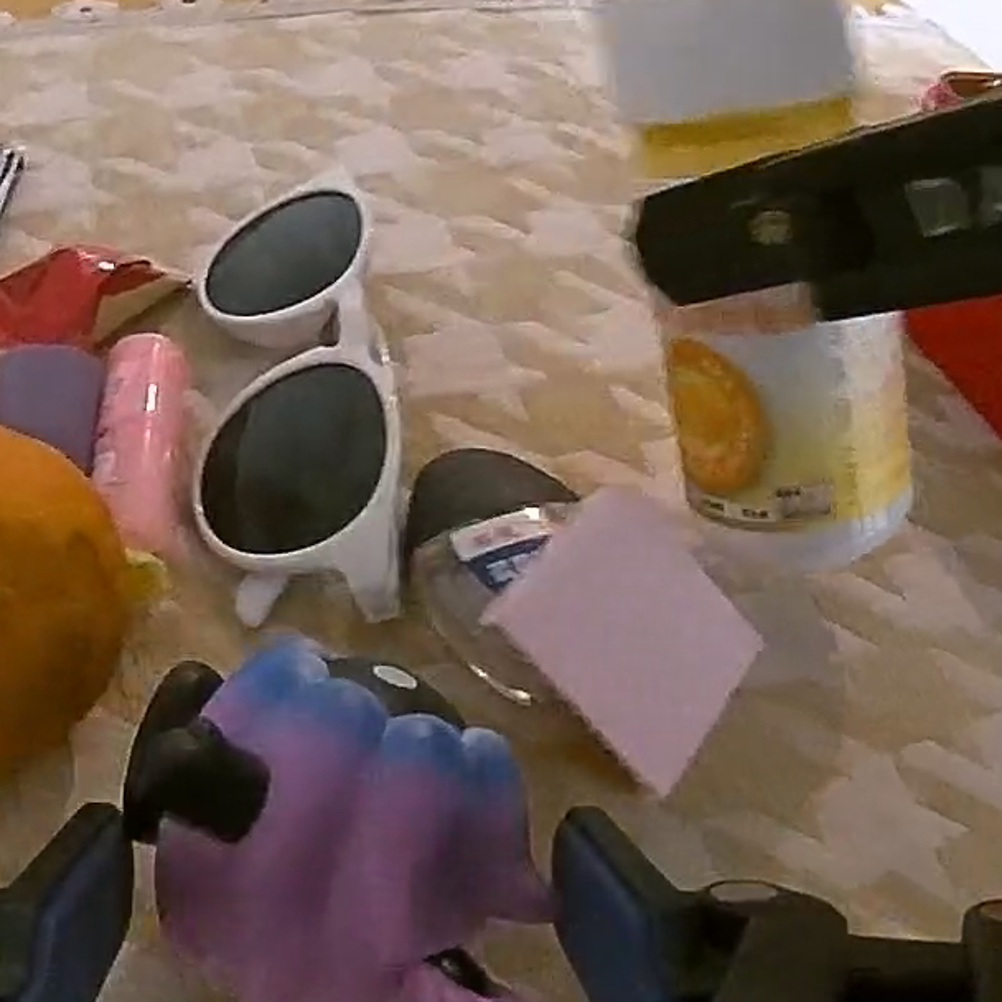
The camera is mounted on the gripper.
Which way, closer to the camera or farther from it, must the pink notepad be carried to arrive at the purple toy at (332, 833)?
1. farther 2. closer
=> 2
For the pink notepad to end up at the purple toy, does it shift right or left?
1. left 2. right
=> 1
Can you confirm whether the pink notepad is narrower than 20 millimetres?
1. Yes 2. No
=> 2
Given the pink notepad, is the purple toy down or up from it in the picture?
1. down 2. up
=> 1
